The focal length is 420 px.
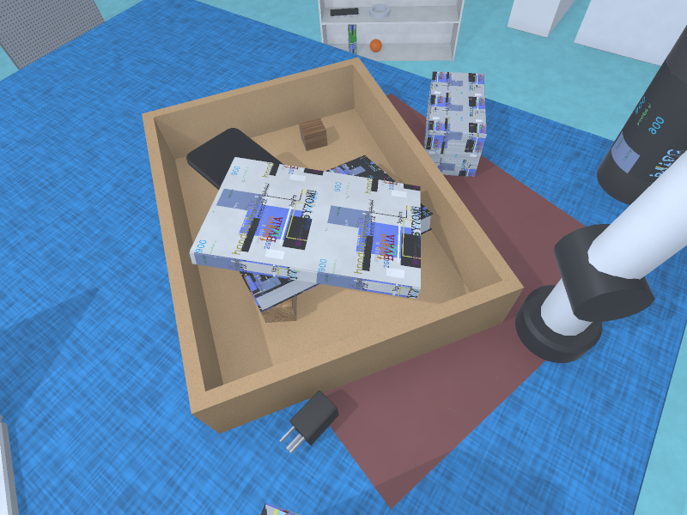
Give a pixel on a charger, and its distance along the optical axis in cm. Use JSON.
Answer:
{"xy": [311, 421], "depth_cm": 36.6}

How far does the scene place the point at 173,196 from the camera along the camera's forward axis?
0.488 m

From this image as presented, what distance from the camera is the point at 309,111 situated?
0.616 metres

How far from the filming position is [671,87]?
413 mm

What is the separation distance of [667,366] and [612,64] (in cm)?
235.5

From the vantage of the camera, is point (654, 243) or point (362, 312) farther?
point (362, 312)

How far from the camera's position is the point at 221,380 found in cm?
41.0

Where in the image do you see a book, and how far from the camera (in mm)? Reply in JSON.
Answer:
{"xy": [314, 228], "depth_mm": 406}

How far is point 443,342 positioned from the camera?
42.0 centimetres

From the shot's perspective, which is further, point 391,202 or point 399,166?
point 399,166

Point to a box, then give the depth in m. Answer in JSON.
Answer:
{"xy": [456, 122], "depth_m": 0.510}

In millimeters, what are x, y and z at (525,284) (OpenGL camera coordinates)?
(199, -30, -463)

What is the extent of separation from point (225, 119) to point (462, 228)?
14.08 inches

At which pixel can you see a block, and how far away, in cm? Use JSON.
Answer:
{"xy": [313, 134], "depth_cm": 57.4}

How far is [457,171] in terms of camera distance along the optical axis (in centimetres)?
55.1

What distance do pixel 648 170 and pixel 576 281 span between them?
0.247 m

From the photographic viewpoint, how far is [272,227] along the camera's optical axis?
0.402m

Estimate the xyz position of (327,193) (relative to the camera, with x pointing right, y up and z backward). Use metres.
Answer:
(-0.017, 0.067, -0.441)

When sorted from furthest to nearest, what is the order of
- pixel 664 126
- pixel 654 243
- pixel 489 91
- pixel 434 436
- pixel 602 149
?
pixel 489 91
pixel 602 149
pixel 664 126
pixel 434 436
pixel 654 243

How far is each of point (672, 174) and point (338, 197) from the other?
27.5cm

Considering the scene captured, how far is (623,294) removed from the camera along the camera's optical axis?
12.12 inches
